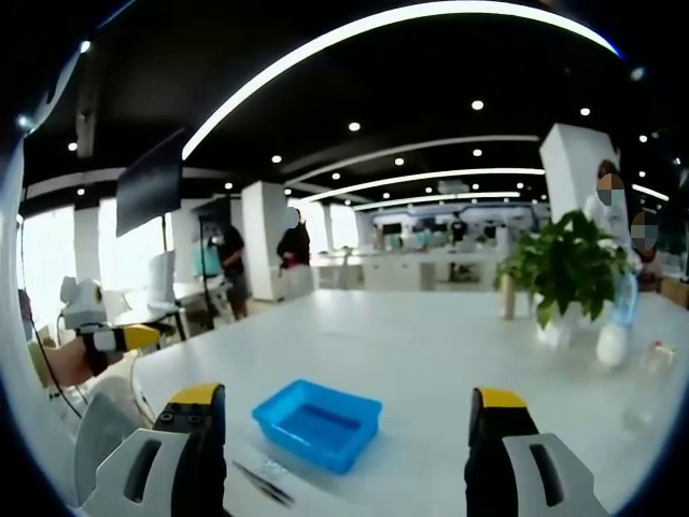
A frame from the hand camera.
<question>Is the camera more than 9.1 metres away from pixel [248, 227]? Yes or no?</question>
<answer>No</answer>
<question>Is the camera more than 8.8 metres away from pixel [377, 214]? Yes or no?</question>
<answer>No</answer>
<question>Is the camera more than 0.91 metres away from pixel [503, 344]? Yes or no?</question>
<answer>No</answer>
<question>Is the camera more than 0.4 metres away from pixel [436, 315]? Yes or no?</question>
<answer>Yes</answer>
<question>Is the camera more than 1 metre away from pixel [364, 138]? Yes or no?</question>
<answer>Yes</answer>
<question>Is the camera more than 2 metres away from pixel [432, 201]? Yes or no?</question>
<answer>Yes</answer>
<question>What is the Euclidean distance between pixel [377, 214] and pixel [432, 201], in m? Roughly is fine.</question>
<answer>Estimated: 1.4 metres.</answer>
